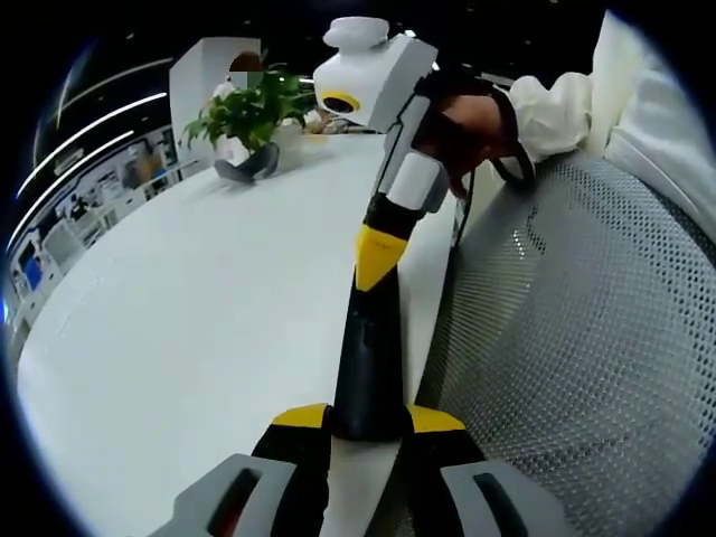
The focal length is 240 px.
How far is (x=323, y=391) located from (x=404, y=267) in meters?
0.135

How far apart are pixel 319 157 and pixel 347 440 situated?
762 millimetres

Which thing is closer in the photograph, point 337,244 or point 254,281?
point 254,281

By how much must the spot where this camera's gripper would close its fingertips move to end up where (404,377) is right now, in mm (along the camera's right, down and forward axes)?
(24, 5, 14)

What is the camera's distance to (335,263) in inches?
8.91

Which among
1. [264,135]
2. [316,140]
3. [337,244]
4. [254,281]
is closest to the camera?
[254,281]

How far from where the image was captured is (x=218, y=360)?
0.142 m

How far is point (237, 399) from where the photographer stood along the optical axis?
121 mm

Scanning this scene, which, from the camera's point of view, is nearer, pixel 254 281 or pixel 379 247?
pixel 379 247

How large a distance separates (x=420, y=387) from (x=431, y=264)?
12.8cm

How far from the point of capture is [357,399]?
4.46 inches

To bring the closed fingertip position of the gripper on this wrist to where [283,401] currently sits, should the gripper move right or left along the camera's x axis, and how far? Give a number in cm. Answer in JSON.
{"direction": "left", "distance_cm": 5.0}

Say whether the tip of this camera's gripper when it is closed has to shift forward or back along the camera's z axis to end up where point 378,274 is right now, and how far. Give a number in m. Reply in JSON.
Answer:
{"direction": "forward", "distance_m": 0.031}

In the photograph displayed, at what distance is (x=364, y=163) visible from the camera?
1.826 ft

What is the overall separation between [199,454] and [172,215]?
542 mm

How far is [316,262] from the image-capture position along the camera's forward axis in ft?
0.751

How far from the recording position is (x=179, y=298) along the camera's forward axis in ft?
0.621

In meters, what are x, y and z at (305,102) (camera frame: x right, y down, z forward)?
(-0.180, -0.521, 0.496)

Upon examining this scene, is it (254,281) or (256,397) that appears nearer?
(256,397)

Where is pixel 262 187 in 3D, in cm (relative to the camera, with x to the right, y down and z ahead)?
(-23.4, -21.8, 44.5)

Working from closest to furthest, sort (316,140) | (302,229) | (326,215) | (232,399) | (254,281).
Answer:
1. (232,399)
2. (254,281)
3. (302,229)
4. (326,215)
5. (316,140)

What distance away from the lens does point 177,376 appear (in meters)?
0.126

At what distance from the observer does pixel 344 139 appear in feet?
3.544

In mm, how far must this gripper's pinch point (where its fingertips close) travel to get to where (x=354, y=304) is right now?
53

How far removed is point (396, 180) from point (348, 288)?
0.331ft

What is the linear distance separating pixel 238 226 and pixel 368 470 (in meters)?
0.336

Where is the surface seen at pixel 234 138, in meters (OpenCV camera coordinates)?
(-0.360, -0.397, 0.459)
